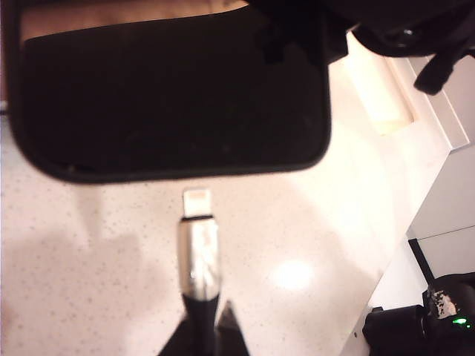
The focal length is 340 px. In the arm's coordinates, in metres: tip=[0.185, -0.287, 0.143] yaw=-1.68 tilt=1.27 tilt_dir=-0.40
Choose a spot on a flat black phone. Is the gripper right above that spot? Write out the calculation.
Flat black phone: pixel (171, 93)
Spot straight below the gripper: (101, 346)
Offset right in the picture ≈ -0.041 m (measured parallel to the ground, though from here the point appears right of the landing spot)
Offset up in the picture ≈ 0.034 m
Picture right, in the arm's axes = (cos(yaw), sin(yaw)) = (cos(-1.68), sin(-1.68)) = (-0.109, -0.994)
Picture up, in the arm's axes = (-sin(yaw), cos(yaw)) = (0.994, -0.109)
Move = offset right × picture right + offset up × picture up = -0.041 × (-0.109, -0.994) + 0.034 × (0.994, -0.109) = (0.038, 0.037) m
New position = tip + move = (0.185, -0.287) + (0.038, 0.037) = (0.223, -0.250) m
Distance to move = √(0.038² + 0.037²) = 0.053 m
Lined up (within 0.02 m)? 0.053 ≥ 0.02, so no
